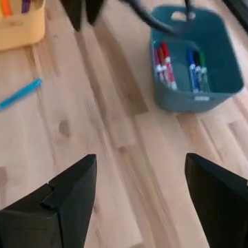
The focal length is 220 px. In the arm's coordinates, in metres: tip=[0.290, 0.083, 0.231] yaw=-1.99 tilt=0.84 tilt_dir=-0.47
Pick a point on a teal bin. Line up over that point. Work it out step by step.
Teal bin: at (194, 55)
Going straight down, the gripper lands at: (119, 214)
Error right in the image ≈ 0.156 m
Error up in the image ≈ 0.318 m
Image right, in the arm's axes = (cos(yaw), sin(yaw)) = (cos(-1.99), sin(-1.99)) = (-0.407, -0.913)
Image up, in the arm's axes = (-sin(yaw), cos(yaw)) = (0.913, -0.407)
Move = error right × image right + error up × image up = 0.156 × (-0.407, -0.913) + 0.318 × (0.913, -0.407) = (0.227, -0.272) m
Goal = tip + move = (0.290, 0.083) + (0.227, -0.272) = (0.517, -0.189) m
Distance to move = √(0.227² + (-0.272)²) = 0.354 m
Lined up already (within 0.02 m)? 0.354 ≥ 0.02, so no
